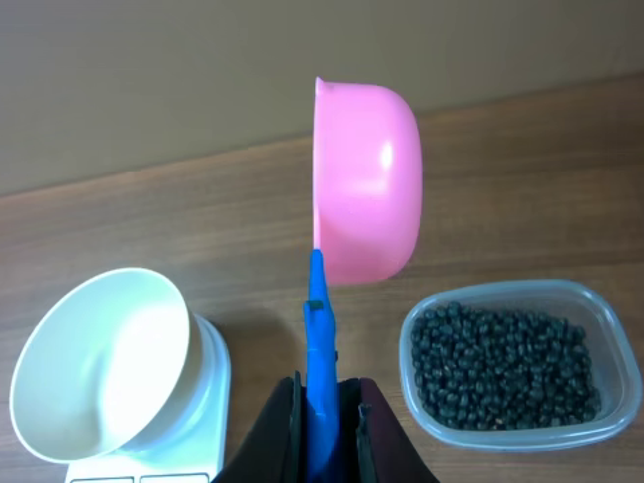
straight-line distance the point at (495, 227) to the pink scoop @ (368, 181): 363 millimetres
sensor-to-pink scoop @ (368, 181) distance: 135 millimetres
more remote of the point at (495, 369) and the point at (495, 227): The point at (495, 227)
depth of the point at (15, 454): 457 millimetres
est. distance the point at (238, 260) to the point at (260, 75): 225 millimetres
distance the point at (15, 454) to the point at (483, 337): 486 millimetres
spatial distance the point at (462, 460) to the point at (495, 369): 84 millimetres
